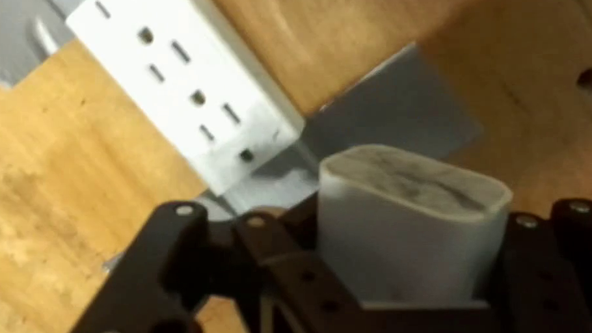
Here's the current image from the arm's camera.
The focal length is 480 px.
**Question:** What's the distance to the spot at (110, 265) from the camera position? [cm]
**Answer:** 24.7

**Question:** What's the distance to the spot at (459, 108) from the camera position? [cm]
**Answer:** 19.7

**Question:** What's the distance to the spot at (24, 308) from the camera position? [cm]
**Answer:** 26.5

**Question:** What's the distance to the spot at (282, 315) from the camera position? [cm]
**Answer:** 9.1

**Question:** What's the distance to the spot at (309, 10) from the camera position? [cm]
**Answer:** 19.0

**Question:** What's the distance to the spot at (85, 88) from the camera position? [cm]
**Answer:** 21.2

